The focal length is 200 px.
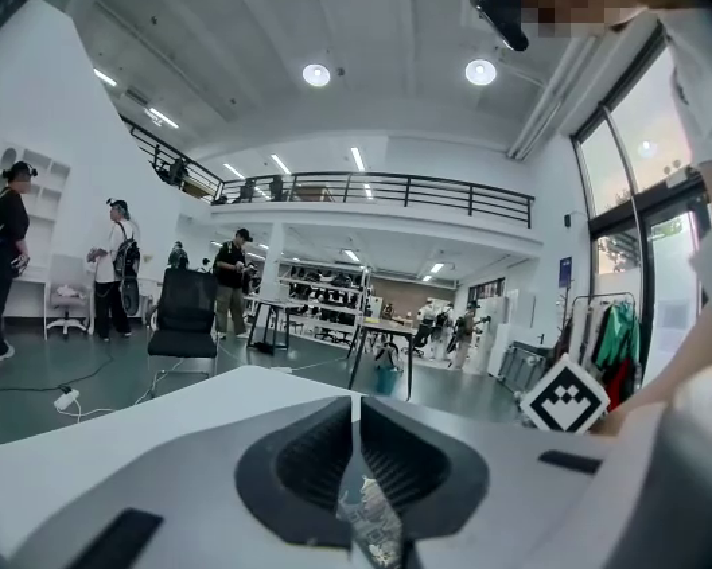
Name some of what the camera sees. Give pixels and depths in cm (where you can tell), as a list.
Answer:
- notebook [374,521]
- black chair [183,311]: 139.5 cm

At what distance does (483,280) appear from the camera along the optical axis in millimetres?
5615

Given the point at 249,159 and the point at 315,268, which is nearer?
the point at 315,268

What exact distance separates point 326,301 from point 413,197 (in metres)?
2.917

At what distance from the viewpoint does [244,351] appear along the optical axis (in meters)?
2.482

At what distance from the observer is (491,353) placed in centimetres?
352.3

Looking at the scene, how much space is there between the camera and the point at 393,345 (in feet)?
9.552

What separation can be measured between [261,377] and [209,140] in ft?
27.648

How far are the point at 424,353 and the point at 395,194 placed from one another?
4.189 metres

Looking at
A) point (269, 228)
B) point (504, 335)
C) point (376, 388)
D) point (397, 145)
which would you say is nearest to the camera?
point (376, 388)

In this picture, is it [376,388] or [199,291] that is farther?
[376,388]

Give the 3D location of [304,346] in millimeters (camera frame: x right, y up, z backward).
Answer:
(-922, -1116, -3479)

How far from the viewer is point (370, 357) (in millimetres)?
3604

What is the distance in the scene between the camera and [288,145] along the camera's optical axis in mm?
5660

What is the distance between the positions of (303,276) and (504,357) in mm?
4352

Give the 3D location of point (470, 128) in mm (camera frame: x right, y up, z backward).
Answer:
(2572, 3553, -3605)

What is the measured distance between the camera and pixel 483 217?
3.596 metres

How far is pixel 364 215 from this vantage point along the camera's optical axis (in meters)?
3.773
